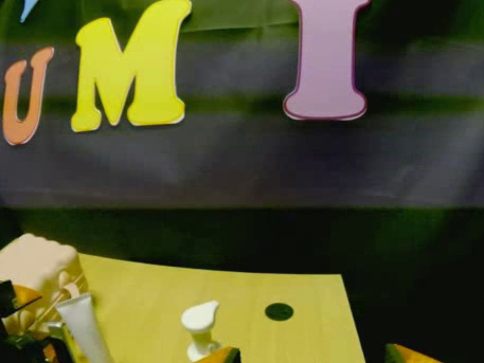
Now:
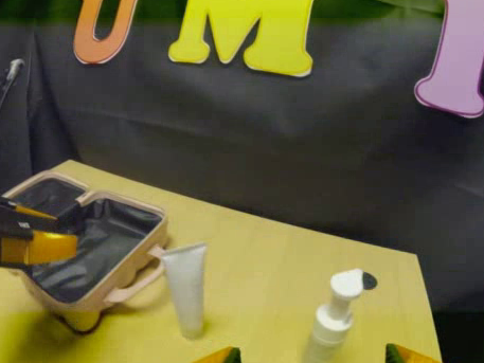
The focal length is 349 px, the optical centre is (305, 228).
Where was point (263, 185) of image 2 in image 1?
[172, 233]
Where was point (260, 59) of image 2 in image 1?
[140, 115]
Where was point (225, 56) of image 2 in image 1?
[113, 118]
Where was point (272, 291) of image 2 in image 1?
[188, 335]
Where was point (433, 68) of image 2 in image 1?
[298, 79]
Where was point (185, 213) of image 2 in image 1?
[107, 273]
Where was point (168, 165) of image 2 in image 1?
[87, 229]
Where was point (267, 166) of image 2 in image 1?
[171, 214]
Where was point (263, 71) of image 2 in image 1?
[145, 125]
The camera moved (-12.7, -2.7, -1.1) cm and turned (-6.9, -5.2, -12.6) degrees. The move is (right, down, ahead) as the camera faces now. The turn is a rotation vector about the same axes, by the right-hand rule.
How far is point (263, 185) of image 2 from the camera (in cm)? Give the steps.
In image 1: (172, 233)
Lens distortion: too large to triangulate
Estimated depth ≈ 80.9 cm
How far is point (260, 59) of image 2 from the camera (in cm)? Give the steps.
In image 1: (140, 115)
Lens distortion: too large to triangulate
Estimated depth ≈ 65.3 cm
